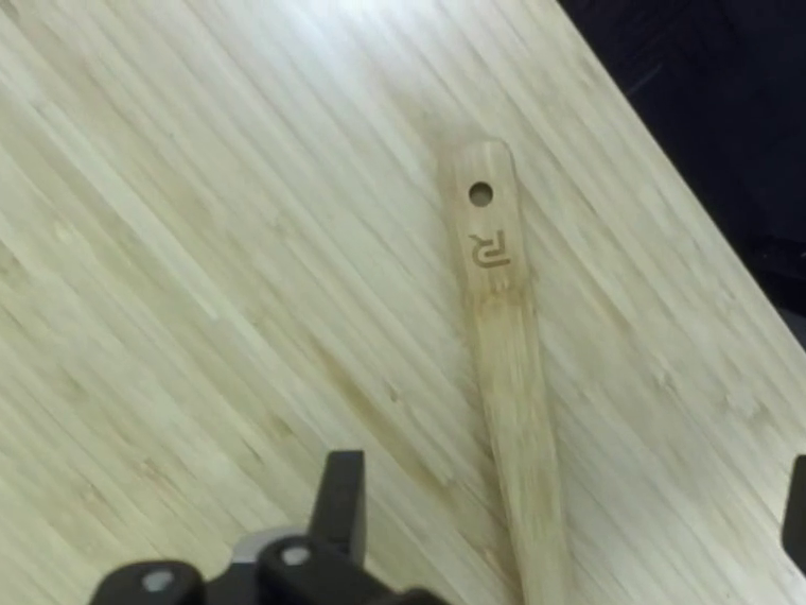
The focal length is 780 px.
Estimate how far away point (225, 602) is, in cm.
11.2
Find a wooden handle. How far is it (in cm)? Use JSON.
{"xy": [482, 203], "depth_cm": 25.3}
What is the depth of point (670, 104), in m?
1.050
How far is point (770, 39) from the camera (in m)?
1.027
